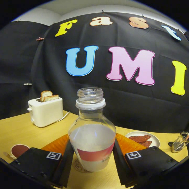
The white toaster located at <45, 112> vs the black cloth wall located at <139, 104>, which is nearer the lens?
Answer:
That would be the white toaster.
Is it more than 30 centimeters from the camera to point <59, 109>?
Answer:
Yes.
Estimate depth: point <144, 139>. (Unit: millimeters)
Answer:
Around 312 millimeters.
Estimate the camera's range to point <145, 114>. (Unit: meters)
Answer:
0.511 meters from the camera.
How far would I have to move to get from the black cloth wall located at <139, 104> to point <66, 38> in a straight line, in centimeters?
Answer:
Approximately 98.1 centimeters.
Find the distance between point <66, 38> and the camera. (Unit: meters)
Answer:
I'd estimate 0.689 meters.
